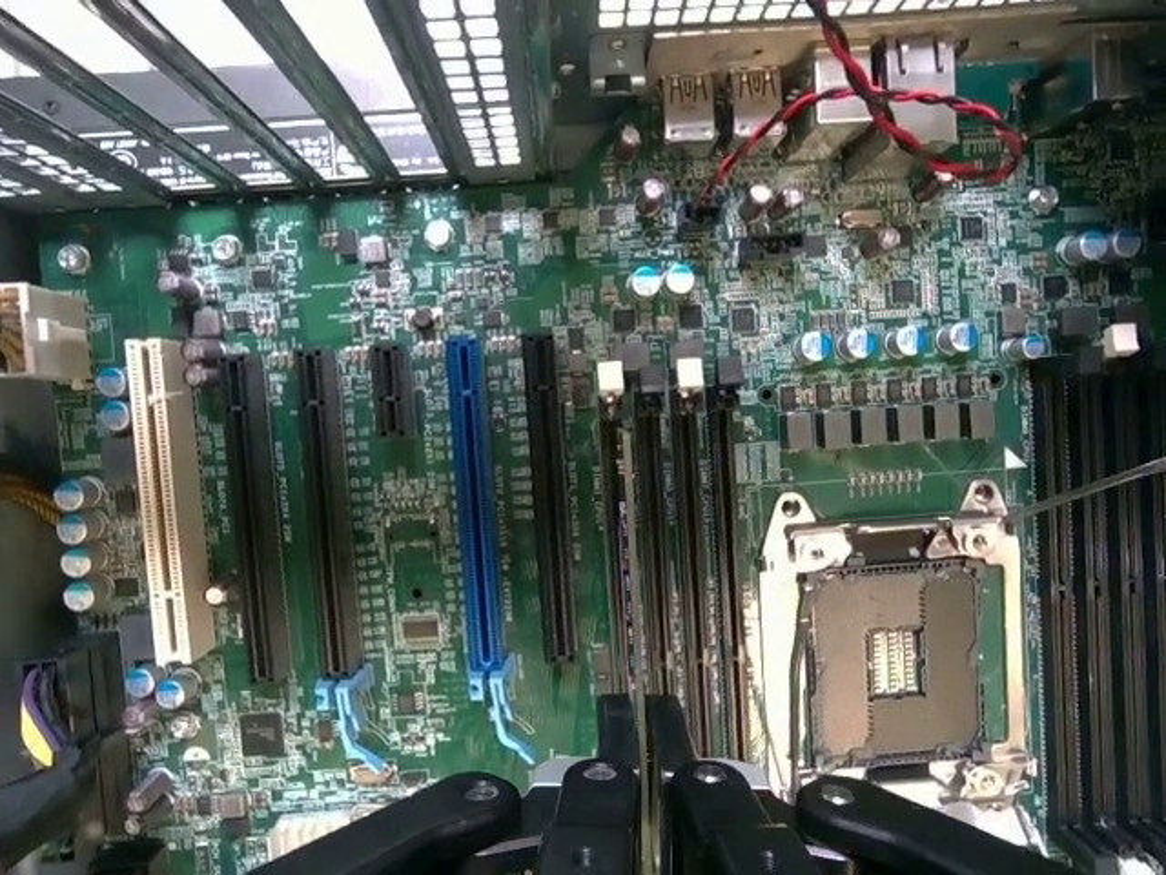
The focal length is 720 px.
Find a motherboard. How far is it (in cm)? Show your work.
Location: (419, 602)
Endpoints: (59, 503), (1046, 471)
Span in pixels = sqrt((1046 - 59)^2 + (503 - 471)^2) = 988 px
True span: about 27.4 cm
Depth = focal length * true span / span in pixels = 720 * 27.4 / 988 = 20.0 cm
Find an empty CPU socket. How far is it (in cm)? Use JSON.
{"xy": [893, 638], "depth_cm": 20.6}
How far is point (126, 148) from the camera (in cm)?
16.1
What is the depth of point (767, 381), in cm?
20.3
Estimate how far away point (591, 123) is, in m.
0.198
